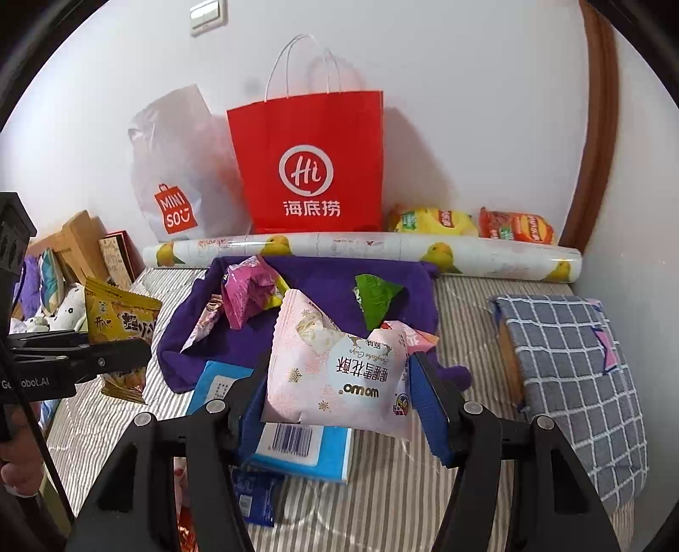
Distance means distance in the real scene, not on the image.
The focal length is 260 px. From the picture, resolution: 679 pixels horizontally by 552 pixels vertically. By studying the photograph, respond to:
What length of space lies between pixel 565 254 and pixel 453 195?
0.25 meters

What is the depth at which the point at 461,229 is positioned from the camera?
42.9cm

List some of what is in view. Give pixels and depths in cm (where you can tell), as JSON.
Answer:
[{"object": "checked grey cloth", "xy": [569, 361]}, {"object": "pink-and-white pastry packet", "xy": [340, 365], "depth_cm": 9.0}, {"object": "blue box", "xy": [297, 446], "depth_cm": 17.5}, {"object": "yellow bag", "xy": [119, 323]}]

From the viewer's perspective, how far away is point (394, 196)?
0.49 m

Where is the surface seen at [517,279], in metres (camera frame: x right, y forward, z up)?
(0.305, 0.391, 0.016)

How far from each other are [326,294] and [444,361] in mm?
189

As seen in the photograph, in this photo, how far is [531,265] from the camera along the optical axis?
352 mm

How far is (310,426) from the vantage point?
187 millimetres

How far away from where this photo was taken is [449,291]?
1.248 feet

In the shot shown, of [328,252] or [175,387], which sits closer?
[175,387]

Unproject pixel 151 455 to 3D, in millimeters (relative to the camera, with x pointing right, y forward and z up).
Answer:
(-53, 45, -46)

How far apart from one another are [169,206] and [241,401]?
0.47m

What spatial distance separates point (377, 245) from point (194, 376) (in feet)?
1.00

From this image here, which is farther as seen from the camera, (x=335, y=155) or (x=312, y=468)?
(x=335, y=155)

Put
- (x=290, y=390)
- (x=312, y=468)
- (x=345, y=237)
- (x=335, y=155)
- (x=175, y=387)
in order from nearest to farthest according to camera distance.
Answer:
1. (x=290, y=390)
2. (x=312, y=468)
3. (x=175, y=387)
4. (x=335, y=155)
5. (x=345, y=237)

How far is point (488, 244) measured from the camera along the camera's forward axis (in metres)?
0.36

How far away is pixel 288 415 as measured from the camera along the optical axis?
0.08 meters

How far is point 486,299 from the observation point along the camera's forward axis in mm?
363
